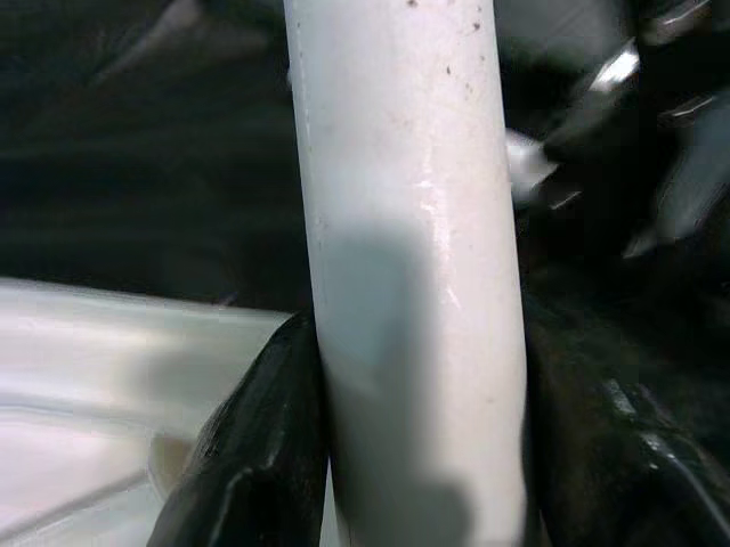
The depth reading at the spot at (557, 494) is 66 mm.
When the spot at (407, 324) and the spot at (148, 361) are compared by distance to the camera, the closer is the spot at (407, 324).
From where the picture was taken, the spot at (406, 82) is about 66 mm away.
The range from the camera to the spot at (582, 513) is 61 mm.
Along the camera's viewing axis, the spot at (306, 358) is 71 mm out.
